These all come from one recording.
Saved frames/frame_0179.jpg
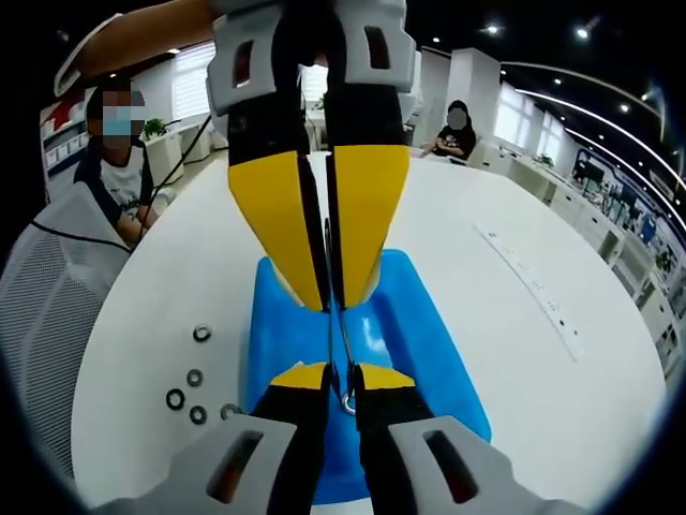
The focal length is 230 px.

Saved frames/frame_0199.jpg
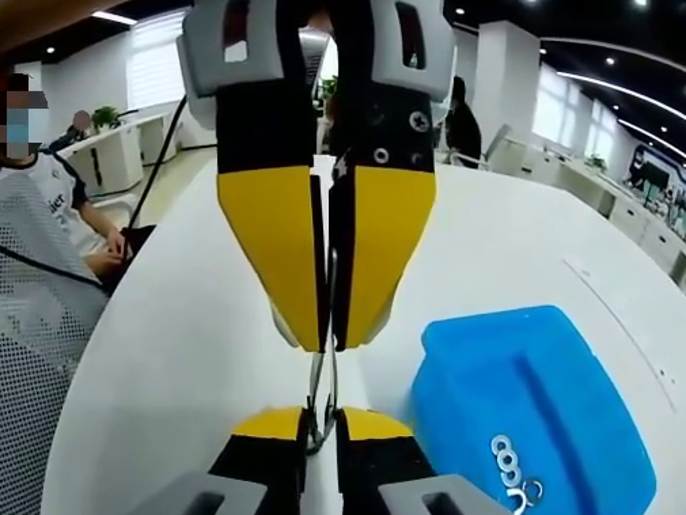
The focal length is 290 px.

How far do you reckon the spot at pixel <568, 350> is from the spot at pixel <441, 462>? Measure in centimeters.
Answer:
11.8 centimeters
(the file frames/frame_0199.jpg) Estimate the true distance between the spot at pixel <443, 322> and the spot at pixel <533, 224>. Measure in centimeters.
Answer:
42.9 centimeters
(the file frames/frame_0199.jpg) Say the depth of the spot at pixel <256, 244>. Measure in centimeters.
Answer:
6.2 centimeters
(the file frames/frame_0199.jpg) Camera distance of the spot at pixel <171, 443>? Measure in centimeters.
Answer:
11.5 centimeters
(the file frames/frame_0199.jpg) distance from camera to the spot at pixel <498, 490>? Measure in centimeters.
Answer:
7.1 centimeters
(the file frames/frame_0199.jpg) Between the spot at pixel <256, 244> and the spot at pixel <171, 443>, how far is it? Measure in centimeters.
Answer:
14.0 centimeters
